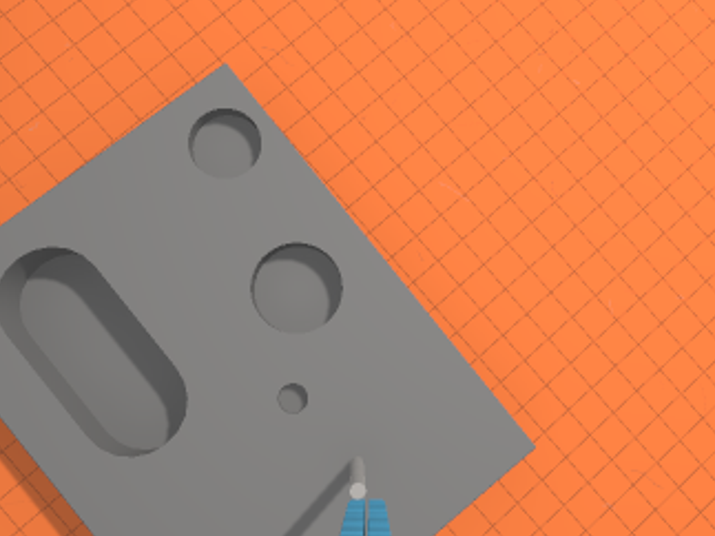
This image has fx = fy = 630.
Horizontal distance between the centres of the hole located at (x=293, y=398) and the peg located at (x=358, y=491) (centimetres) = 3.2
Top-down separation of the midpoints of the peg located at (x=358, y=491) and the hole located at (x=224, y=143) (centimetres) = 12.4
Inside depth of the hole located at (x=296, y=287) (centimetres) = 0.9
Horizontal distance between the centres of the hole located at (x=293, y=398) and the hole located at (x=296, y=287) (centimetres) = 3.9
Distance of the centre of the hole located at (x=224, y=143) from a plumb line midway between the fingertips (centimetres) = 12.6
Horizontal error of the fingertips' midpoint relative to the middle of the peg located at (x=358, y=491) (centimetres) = 0.2
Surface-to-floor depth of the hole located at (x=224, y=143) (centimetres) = 0.7
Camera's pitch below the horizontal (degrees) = 82
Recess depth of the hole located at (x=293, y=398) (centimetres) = 0.4
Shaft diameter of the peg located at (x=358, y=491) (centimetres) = 0.5
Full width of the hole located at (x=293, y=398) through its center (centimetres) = 1.1
